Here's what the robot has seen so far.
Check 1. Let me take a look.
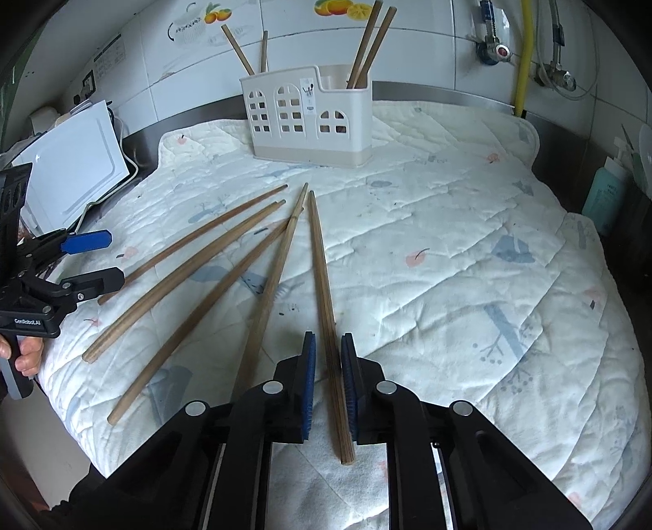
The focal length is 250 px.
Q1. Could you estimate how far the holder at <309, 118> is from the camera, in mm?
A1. 277

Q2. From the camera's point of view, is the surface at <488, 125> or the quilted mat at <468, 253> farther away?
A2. surface at <488, 125>

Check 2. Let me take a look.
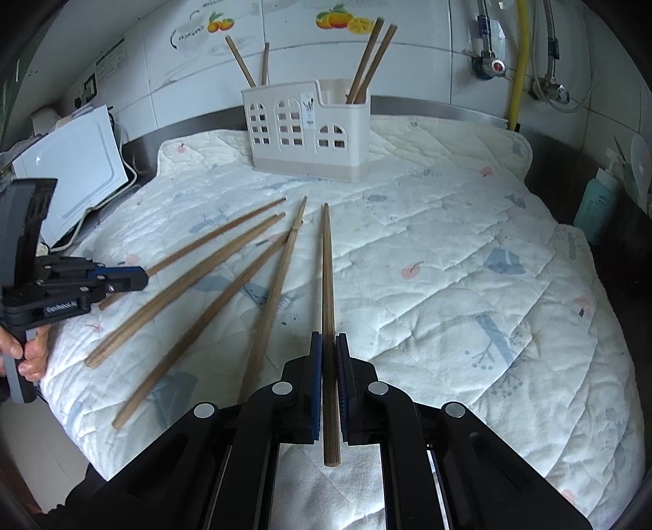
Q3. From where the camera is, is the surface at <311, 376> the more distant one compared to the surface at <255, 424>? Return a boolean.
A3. true

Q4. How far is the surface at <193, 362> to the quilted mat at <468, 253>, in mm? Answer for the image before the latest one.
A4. 210

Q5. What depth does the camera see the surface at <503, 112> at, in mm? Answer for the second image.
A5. 291

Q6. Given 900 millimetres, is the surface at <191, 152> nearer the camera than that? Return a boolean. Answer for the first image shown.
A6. true

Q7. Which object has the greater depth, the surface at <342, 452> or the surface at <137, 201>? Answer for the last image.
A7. surface at <137, 201>

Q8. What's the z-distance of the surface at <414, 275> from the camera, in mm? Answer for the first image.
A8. 164

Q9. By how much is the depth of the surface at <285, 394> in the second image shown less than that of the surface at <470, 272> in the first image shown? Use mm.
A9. 92

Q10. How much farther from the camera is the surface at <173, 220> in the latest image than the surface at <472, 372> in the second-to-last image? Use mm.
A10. 168

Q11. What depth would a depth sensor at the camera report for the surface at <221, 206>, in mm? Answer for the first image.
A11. 260

